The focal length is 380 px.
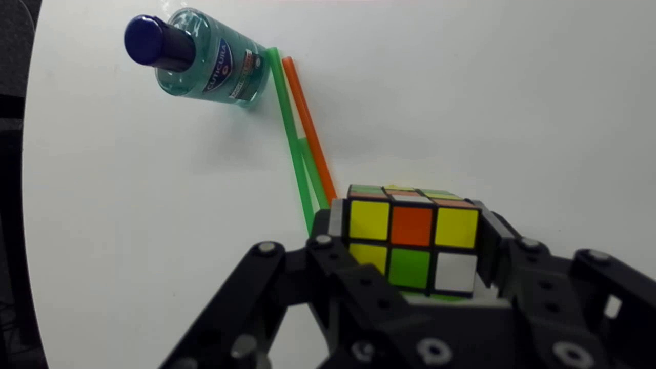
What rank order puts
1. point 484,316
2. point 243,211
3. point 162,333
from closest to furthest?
1. point 484,316
2. point 243,211
3. point 162,333

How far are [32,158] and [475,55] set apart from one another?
15.71 inches

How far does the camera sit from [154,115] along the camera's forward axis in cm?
32.2

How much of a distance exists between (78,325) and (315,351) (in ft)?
0.79

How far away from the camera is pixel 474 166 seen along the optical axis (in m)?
0.27

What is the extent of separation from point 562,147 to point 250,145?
0.23m

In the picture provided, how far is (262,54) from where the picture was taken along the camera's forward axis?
275 mm

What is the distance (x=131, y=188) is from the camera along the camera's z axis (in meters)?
0.34

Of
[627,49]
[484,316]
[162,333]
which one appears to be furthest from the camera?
[162,333]

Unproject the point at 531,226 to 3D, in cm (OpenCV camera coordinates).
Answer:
(14.1, 2.9, 26.6)

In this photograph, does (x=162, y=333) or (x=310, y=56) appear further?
(x=162, y=333)

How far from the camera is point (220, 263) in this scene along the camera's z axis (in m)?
0.33

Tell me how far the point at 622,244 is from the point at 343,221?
8.79 inches

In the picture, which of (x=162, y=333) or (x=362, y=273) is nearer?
(x=362, y=273)

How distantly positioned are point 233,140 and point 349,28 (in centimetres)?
12.7

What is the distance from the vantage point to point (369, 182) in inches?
11.36

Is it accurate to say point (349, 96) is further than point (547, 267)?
Yes

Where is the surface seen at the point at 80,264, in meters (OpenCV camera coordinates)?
(-0.240, 0.075, 0.360)

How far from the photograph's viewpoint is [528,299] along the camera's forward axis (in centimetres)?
9.5

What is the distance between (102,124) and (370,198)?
0.949 feet

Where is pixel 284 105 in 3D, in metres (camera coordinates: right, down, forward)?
(-0.036, -0.063, 0.293)

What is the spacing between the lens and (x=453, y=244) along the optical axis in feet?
0.50

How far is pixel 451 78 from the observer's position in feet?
0.87
